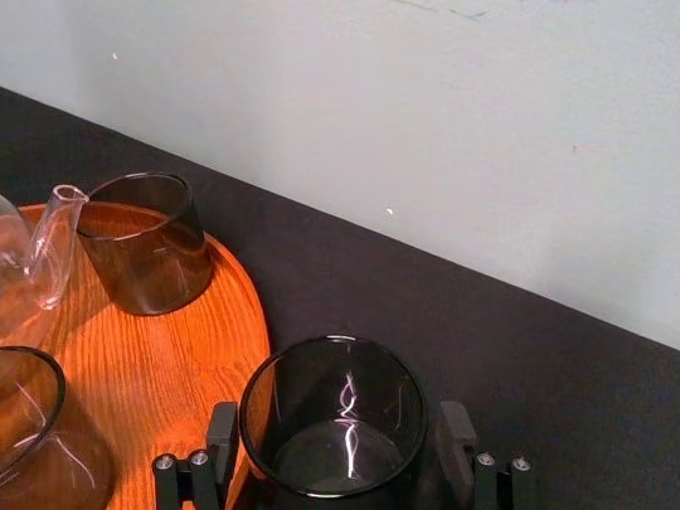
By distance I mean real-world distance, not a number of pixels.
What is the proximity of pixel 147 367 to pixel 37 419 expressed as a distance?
0.193 ft

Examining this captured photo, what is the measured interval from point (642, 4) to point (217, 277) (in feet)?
0.841

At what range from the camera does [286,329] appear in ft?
0.944

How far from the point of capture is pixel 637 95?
22.2 cm

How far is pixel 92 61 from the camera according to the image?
48.1 centimetres

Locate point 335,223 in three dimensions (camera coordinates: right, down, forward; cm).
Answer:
(-0.4, -2.3, 37.2)

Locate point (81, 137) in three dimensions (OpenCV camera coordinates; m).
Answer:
(-0.278, -0.126, 0.522)

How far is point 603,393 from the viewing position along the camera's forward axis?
0.245m

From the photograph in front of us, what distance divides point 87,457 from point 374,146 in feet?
0.774

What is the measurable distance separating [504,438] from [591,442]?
0.125 ft

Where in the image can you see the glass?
[334,413]

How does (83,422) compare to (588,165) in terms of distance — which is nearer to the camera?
(83,422)

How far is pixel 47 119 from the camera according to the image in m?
0.570

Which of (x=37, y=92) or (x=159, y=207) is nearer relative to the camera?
(x=159, y=207)

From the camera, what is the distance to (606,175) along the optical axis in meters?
0.248

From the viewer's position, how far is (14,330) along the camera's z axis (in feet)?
0.809

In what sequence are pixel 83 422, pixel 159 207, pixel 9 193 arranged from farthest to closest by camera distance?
pixel 9 193
pixel 159 207
pixel 83 422

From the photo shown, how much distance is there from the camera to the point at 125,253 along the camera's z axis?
26.4cm
